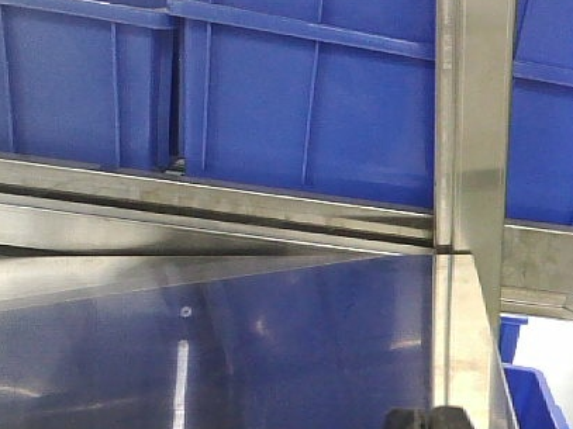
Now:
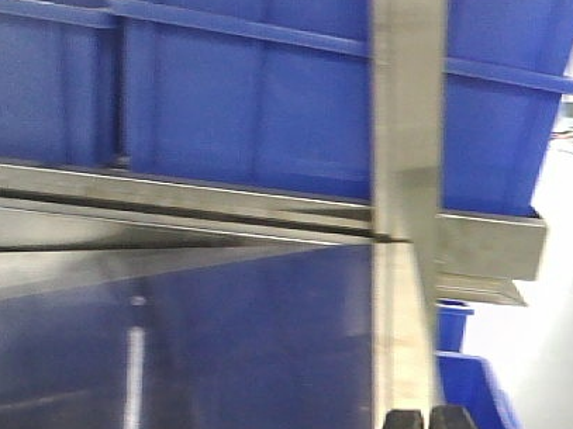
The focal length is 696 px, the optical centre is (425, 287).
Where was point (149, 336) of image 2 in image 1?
[206, 352]
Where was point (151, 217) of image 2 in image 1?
[207, 223]
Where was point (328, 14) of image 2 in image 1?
[391, 15]
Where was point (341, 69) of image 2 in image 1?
[402, 72]
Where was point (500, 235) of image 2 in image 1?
[564, 246]
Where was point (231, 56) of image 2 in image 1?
[290, 59]
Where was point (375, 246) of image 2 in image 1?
[435, 257]
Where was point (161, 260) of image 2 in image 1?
[216, 269]
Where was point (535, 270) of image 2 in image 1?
out of view
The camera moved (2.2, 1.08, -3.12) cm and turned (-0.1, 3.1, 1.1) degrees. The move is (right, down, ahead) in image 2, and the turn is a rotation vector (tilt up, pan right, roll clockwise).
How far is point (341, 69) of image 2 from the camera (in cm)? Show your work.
Same point in image 1: (402, 72)
Lens distortion: small
Corrected for the turn = (402, 72) rotated by (0.1, -3.1, -1.1) degrees = (360, 71)
Shift in x = 360 - 341 = 19 px
Pixels from centre = 360 - 425 = -65 px
Depth = (focal length * move right - pixels from centre * move ahead) / shift = (696 * 2.2 - (-65) * (-3.12)) / 19 = (1531.2 - 202.8) / 19 = 1328.4 / 19 = 69.9 cm
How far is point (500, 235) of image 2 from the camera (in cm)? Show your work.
Same point in image 1: (564, 246)
Lens distortion: small
Corrected for the turn = (564, 246) rotated by (0.1, -3.1, -1.1) degrees = (524, 243)
Shift in x = 524 - 500 = 24 px
Pixels from centre = 524 - 425 = 99 px
Depth = (focal length * move right - pixels from centre * move ahead) / shift = (696 * 2.2 - 99 * (-3.12)) / 24 = (1531.2 - (-308.88)) / 24 = 1840.08 / 24 = 76.7 cm
